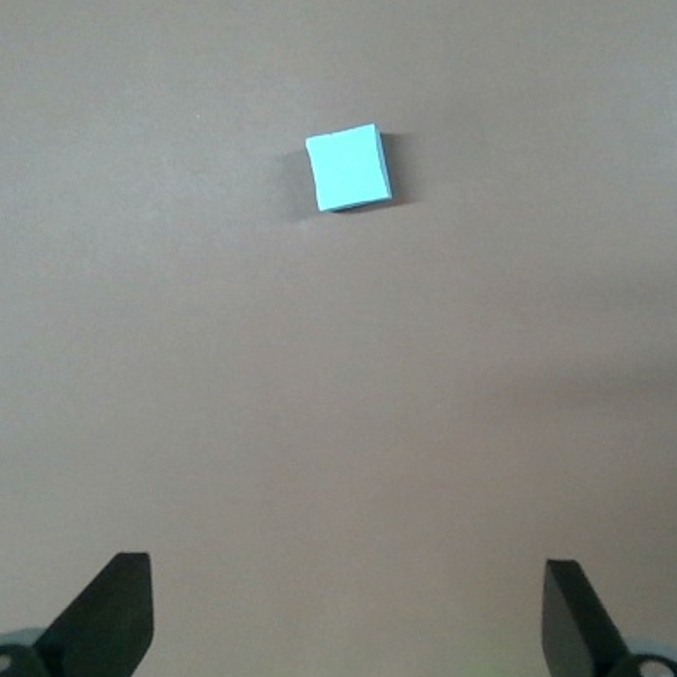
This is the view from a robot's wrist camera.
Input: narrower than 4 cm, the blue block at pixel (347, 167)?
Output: No.
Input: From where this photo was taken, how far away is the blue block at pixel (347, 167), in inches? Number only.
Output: 21.3
